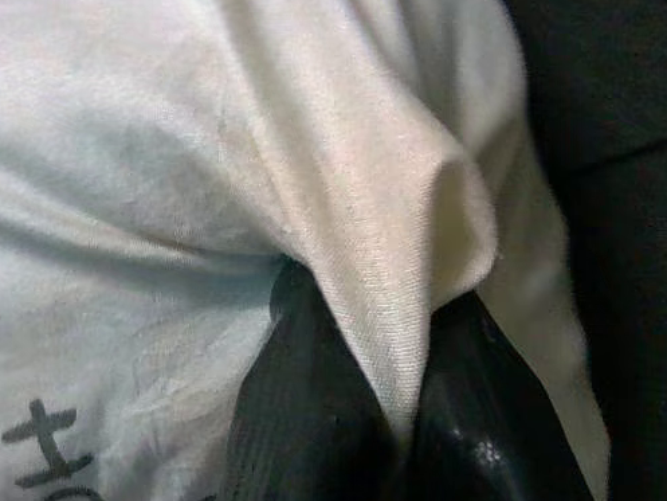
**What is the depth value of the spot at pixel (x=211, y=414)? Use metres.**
0.100 metres.

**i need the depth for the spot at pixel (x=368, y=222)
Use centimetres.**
6.9 centimetres.

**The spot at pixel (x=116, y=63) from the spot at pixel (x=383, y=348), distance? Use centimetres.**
6.2 centimetres.

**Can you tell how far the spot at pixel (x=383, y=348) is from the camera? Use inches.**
2.6 inches.

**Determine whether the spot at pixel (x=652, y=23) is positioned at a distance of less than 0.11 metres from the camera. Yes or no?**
No.

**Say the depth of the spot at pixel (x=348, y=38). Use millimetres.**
85 millimetres.

